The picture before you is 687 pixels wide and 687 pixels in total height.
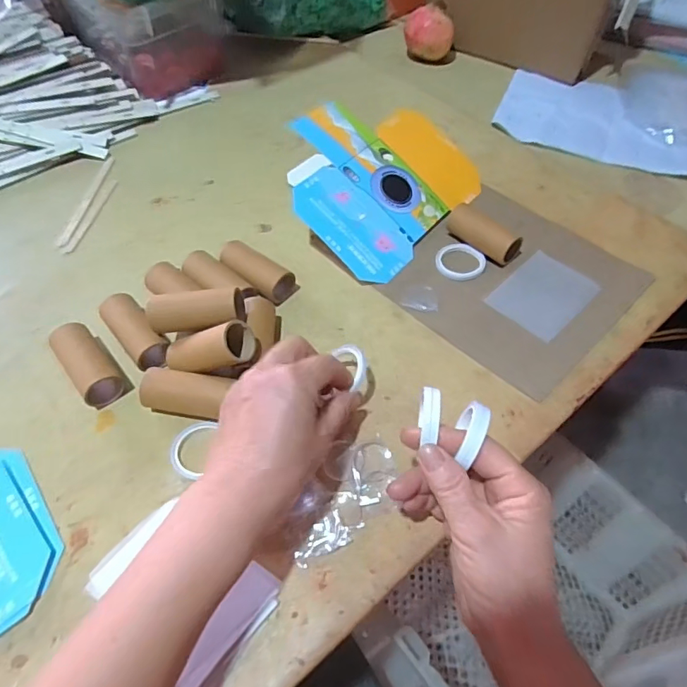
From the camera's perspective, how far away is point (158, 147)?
63.2cm

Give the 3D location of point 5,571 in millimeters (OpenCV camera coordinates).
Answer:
(-220, 148, 323)

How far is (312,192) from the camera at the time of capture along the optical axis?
48.8 cm

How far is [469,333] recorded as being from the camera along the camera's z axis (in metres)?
0.447

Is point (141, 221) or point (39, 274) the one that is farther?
point (141, 221)

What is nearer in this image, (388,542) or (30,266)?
(388,542)

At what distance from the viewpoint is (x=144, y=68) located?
0.668 meters

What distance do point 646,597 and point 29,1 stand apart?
1278 mm

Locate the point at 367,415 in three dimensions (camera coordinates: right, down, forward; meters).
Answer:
(0.019, 0.057, 0.398)

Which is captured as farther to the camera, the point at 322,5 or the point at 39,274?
the point at 322,5

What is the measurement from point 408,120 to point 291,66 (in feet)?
0.938

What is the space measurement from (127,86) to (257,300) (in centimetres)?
45.8

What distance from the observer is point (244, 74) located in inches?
28.75

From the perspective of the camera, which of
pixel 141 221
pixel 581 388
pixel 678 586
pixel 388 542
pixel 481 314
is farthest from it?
pixel 678 586

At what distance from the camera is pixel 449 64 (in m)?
0.793

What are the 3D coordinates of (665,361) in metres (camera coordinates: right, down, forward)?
(0.871, 0.049, 1.345)

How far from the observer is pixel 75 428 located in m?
0.396

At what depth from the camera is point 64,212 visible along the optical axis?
548 millimetres

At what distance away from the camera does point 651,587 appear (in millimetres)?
785

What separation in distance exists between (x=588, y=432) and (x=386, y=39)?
0.977m

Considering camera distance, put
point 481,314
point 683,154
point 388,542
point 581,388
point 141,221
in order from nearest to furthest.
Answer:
1. point 388,542
2. point 581,388
3. point 481,314
4. point 141,221
5. point 683,154

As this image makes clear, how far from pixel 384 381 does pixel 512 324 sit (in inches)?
5.17

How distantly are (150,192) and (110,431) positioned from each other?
30.8cm
